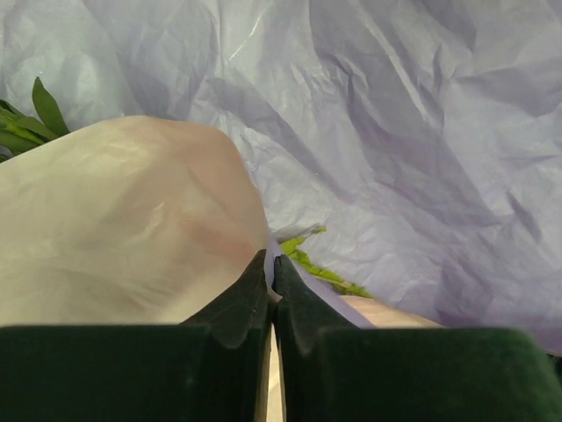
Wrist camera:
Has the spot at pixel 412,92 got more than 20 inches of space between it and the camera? No
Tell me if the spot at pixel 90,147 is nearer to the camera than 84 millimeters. No
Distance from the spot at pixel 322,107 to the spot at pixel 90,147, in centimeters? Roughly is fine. ~13 centimeters
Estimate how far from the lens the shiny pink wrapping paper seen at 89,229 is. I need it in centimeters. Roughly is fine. 19 centimeters or so.
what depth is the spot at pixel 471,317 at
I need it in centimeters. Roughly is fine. Depth: 29 centimeters.
